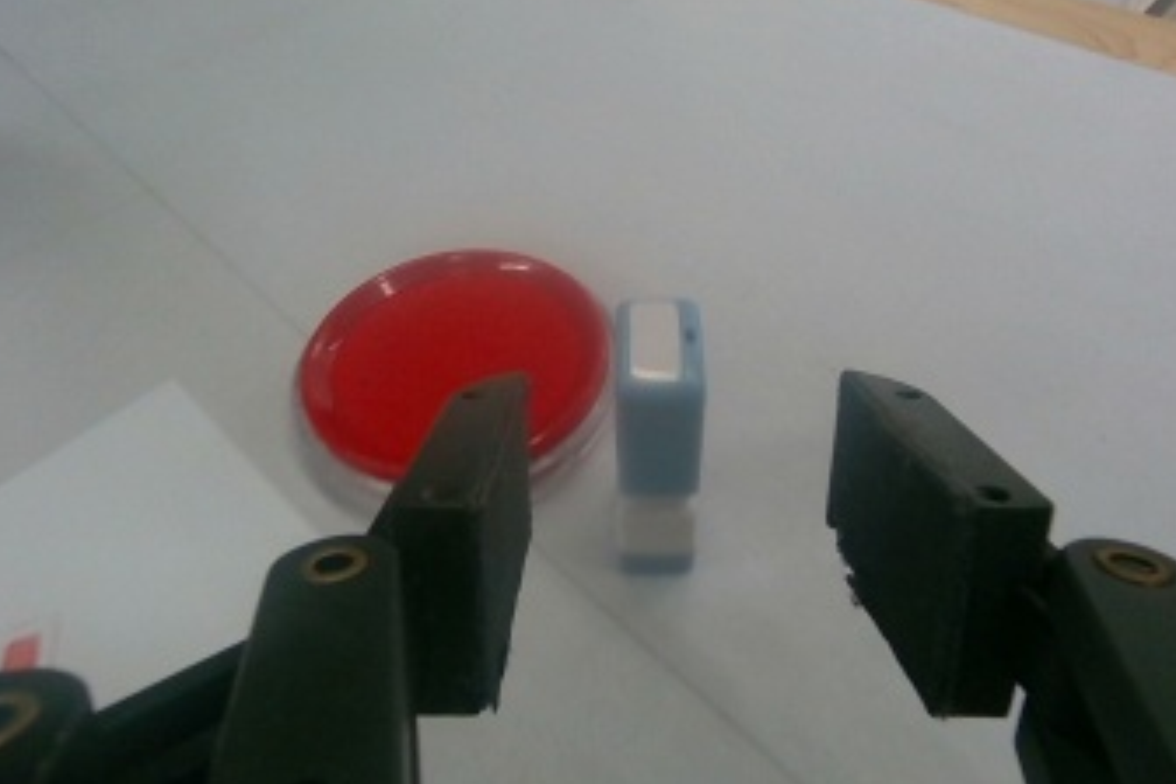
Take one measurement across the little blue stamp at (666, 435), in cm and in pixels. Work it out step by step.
True span ~ 1.5 cm
Opposite edges: (617, 435), (701, 435)
Span in pixels = 701 - 617 = 84 px
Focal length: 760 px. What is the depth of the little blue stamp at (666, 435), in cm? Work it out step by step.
Distance from the camera = focal length * true span / span in pixels = 760 * 1.5 / 84 = 13.6 cm
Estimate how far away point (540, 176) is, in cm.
25.9
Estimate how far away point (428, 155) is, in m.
0.270
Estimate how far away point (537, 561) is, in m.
0.165
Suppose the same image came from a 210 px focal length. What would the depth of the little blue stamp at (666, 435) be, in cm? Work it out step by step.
Distance from the camera = focal length * true span / span in pixels = 210 * 1.5 / 84 = 3.8 cm
